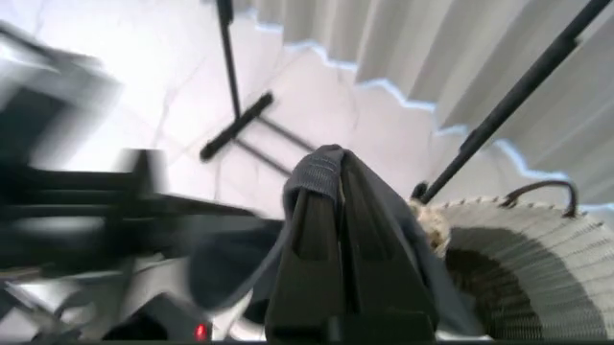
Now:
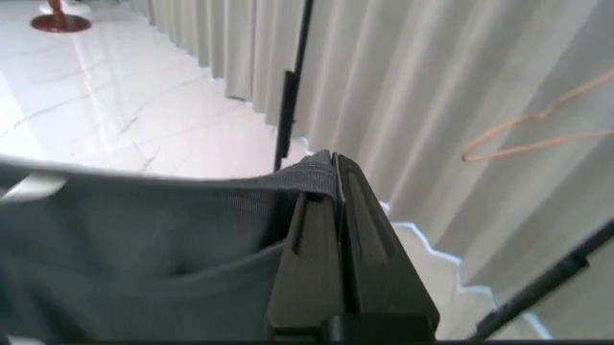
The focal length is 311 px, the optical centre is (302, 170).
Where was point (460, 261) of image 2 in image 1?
[434, 106]
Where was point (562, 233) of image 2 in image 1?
[535, 48]
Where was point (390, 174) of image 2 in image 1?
[353, 29]
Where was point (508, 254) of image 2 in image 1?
[482, 85]
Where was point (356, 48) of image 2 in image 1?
out of view
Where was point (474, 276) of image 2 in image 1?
[449, 117]
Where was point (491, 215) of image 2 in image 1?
[463, 47]
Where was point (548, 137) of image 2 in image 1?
out of view
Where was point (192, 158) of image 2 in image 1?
[128, 58]
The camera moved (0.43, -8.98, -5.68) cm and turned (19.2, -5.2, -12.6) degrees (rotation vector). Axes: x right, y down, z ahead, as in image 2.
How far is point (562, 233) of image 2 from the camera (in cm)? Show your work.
Same point in image 1: (535, 48)
Lens distortion: too large to triangulate
Estimated depth: about 97.6 cm
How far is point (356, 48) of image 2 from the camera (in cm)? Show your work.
Same point in image 1: out of view, so can't triangulate
Estimated depth: about 134.2 cm
